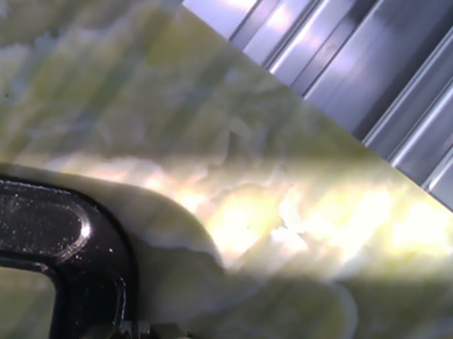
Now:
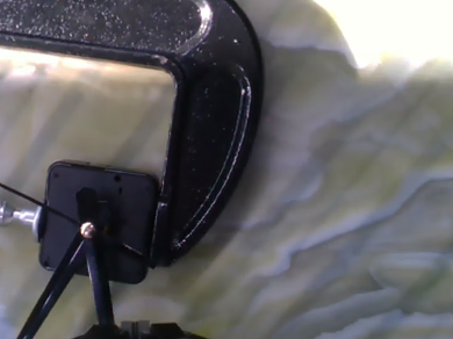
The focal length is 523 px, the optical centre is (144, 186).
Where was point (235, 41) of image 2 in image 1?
[110, 250]
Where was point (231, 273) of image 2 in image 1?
out of view
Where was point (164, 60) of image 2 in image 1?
[45, 268]
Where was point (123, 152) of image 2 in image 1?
[12, 338]
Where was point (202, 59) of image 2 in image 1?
[81, 265]
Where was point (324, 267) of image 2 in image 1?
out of view
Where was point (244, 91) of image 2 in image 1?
[120, 292]
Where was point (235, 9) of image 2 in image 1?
[111, 222]
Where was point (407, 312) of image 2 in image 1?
out of view
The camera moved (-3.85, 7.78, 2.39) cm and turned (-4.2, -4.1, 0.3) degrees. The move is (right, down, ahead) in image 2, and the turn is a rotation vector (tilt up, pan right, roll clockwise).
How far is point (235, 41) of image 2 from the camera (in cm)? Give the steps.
Same point in image 1: (110, 250)
Lens distortion: small
Without the rotation = (110, 250) rotated by (4.2, 4.1, -0.3) degrees = (148, 211)
Disparity in y = 211 - 41 = 170 px
Pixels from centre = 211 - 186 = 25 px
Depth = (focal length * move down - pixels from centre * move ahead) / disparity = (523 * 7.78 - 25 * 2.39) / 170 = (4068.94 - 59.75) / 170 = 4009.19 / 170 = 23.6 cm
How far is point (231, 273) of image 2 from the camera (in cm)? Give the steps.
Same point in image 1: out of view, so can't triangulate
Depth by eye ~ 27.0 cm
